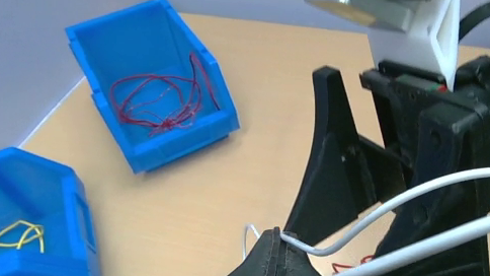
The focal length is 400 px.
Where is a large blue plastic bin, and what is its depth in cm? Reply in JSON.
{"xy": [145, 38], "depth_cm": 61.5}
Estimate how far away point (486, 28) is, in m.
0.66
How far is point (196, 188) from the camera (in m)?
0.52
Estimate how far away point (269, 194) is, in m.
0.51
